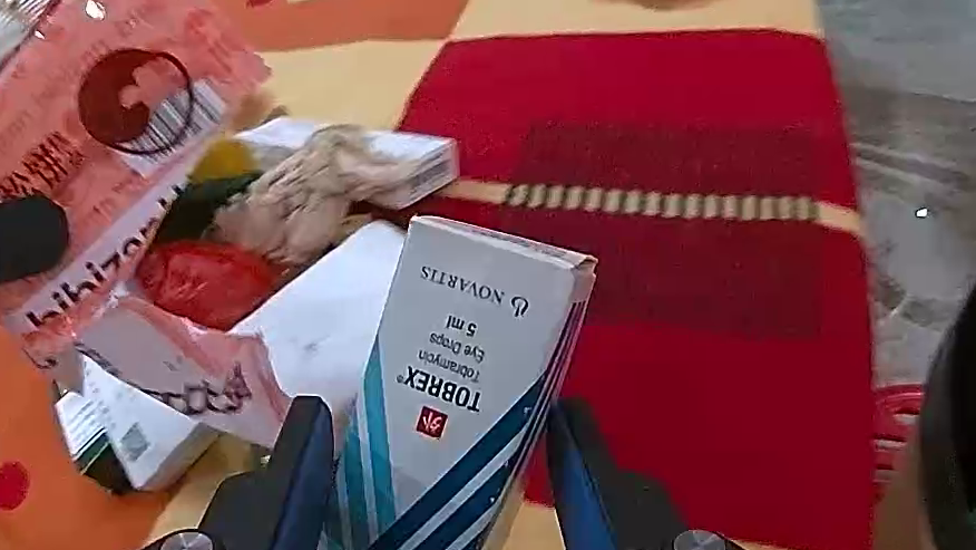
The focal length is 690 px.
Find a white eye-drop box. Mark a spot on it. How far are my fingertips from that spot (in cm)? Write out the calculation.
Where the fingertips would meet: at (432, 434), depth: about 12.9 cm
White eye-drop box: at (461, 434), depth: about 10.3 cm
Forward = object depth - fingertip depth = 10.3 - 12.9 = -2.6 cm
Right of the fingertips: about 0.4 cm
Down from the fingertips: about -0.7 cm
Total distance = sqrt(forward^2 + right^2 + down^2) = sqrt((-2.6)^2 + 0.4^2 + (-0.7)^2) = 2.7 cm
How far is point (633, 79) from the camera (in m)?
0.340
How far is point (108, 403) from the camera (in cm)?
25.6
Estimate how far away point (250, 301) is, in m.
0.269
